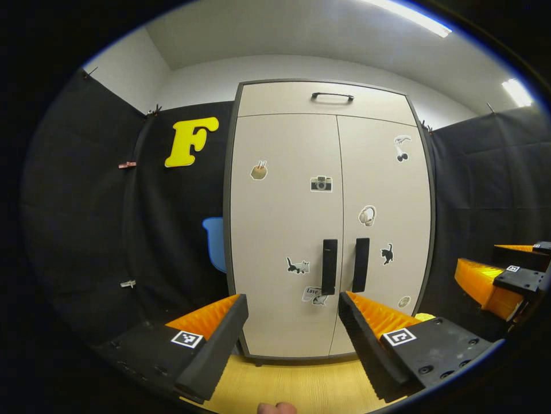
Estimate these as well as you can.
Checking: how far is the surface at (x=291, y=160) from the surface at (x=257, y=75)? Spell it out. one hundred two centimetres
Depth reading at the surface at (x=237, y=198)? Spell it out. forty-one centimetres
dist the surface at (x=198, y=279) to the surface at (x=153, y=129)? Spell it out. one hundred centimetres
